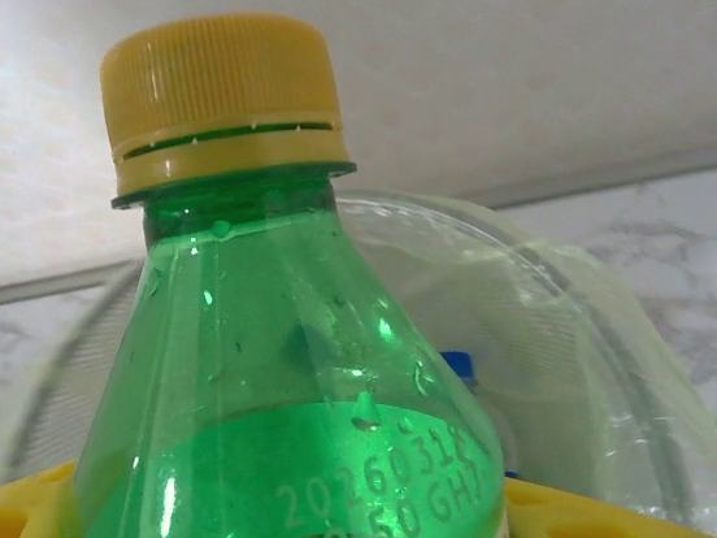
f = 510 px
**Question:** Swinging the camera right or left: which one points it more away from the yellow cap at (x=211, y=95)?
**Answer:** right

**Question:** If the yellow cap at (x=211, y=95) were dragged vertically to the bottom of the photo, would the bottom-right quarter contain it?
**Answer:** no

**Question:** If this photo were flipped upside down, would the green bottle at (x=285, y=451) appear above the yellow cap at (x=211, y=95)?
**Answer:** yes

